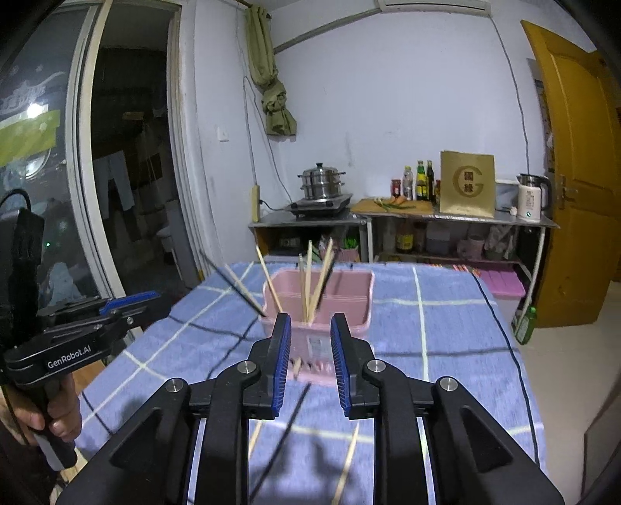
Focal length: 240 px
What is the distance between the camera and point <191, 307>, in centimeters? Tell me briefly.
Point <191, 307> sits 56.2 cm from the camera.
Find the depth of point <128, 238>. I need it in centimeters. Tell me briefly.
Measured from the camera, point <128, 238> is 264.7 cm away.
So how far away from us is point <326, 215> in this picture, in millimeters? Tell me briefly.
Point <326, 215> sits 1321 mm from the camera.
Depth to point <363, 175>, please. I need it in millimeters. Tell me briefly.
Point <363, 175> lies at roughly 1553 mm from the camera.
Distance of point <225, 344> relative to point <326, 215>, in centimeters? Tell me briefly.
The 3D distance between point <326, 215> and point <225, 344> comes to 102.6 cm.
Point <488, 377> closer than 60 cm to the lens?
yes
